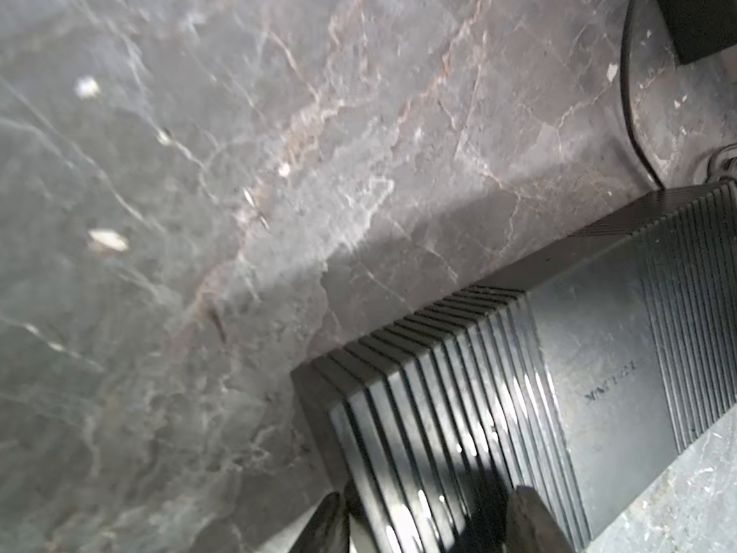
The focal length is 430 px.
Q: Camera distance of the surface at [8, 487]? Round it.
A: 0.09 m
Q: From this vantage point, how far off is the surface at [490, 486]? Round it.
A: 0.09 m
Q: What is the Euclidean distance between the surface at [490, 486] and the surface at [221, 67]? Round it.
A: 0.10 m
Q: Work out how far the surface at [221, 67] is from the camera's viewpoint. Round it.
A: 0.10 m
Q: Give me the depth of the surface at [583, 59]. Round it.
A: 0.13 m
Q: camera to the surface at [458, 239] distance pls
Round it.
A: 0.12 m
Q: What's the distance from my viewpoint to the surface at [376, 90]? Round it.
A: 0.11 m
